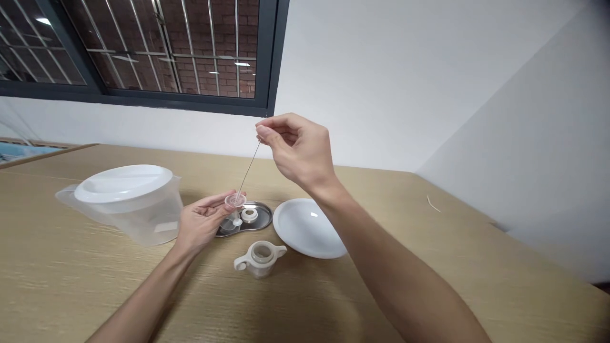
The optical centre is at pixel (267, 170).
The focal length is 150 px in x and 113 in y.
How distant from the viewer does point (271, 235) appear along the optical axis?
15.08 inches

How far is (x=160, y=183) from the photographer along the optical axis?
0.854 feet

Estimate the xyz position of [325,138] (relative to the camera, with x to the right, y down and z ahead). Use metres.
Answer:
(0.060, -0.044, 0.152)

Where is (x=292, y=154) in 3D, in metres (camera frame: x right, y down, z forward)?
(0.028, -0.023, 0.159)

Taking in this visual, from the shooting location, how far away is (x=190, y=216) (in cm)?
23.8

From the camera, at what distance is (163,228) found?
0.381m

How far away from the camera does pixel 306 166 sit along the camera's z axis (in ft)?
0.507

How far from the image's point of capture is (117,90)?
2.389 feet

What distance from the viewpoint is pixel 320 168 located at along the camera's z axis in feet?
0.506

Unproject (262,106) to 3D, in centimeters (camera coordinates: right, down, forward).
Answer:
(-2.1, -40.5, 69.7)

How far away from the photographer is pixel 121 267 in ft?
0.983

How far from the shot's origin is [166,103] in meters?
0.755
